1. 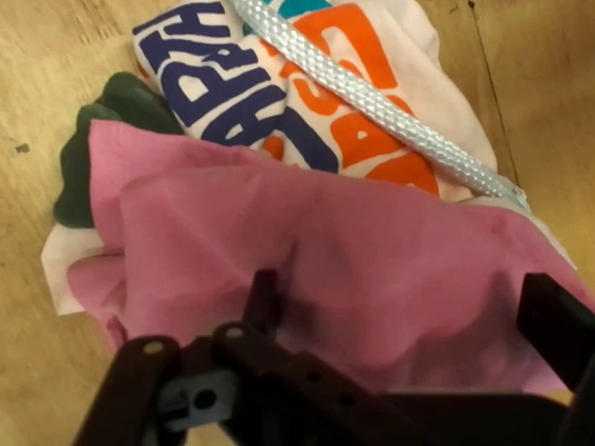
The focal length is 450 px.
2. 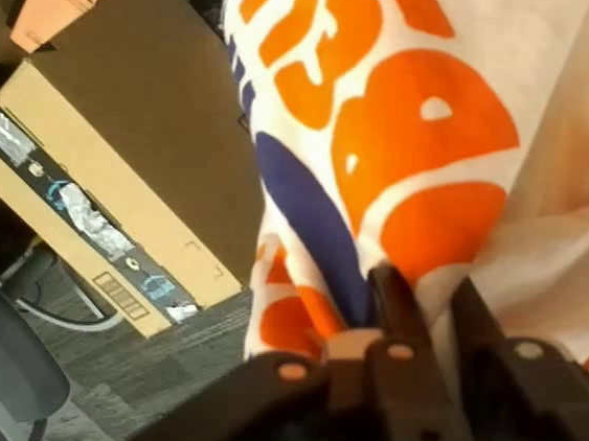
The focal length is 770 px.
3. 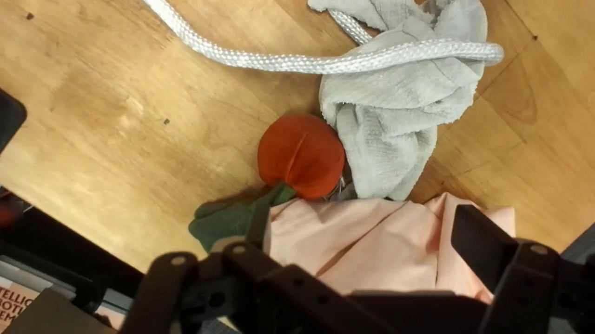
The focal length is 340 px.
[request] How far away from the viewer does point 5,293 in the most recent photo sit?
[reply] The distance from the camera to point 5,293 in the most recent photo comes out to 28.2 inches.
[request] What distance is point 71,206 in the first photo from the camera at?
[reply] The picture puts point 71,206 in the first photo at a depth of 9.1 inches.
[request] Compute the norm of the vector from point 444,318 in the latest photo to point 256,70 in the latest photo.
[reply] A straight line from point 444,318 in the latest photo to point 256,70 in the latest photo would be 11.1 inches long.
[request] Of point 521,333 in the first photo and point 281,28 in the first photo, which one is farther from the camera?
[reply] Of the pair point 281,28 in the first photo and point 521,333 in the first photo, the one farther out is point 281,28 in the first photo.
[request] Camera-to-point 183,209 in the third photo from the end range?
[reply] The camera is separated from point 183,209 in the third photo from the end by 6.5 inches.
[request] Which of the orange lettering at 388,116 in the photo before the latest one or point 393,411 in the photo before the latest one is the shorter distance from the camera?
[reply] In the comparison between the orange lettering at 388,116 in the photo before the latest one and point 393,411 in the photo before the latest one, the closer to the camera is point 393,411 in the photo before the latest one.
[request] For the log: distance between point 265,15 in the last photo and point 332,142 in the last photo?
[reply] The vector from point 265,15 in the last photo to point 332,142 in the last photo has a length of 5.2 inches.
